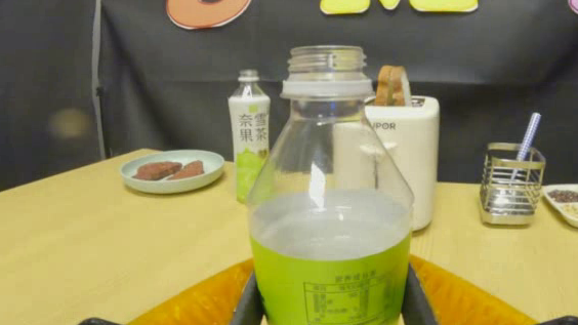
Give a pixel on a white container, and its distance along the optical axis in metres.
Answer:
(411, 159), 0.343 metres

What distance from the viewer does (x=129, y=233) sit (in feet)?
1.302

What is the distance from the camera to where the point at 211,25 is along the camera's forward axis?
2.410 feet

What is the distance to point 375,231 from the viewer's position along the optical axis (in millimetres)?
101

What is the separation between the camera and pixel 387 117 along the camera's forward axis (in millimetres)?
332

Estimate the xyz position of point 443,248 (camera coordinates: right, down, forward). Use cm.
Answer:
(17.9, 12.3, 35.1)

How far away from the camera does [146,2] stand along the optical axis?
2.642 feet

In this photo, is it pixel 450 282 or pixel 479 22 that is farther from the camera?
pixel 479 22

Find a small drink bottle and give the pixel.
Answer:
[249,133]

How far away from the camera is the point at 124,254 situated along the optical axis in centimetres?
34.2

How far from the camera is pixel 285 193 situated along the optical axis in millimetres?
108

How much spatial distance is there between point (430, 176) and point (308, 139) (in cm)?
29.2

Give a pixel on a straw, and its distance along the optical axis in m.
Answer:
(528, 137), 0.390 m

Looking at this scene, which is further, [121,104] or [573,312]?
[121,104]

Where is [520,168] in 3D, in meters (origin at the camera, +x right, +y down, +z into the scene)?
(0.294, 0.017, 0.349)

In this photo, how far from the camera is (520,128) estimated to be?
20.25 inches

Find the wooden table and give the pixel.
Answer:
(60, 246)

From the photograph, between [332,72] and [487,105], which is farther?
[487,105]

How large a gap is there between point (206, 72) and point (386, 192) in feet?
2.466

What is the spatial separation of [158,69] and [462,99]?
76.7 cm

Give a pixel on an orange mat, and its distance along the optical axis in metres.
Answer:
(183,313), 0.100 metres

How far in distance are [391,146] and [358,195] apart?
0.254 metres
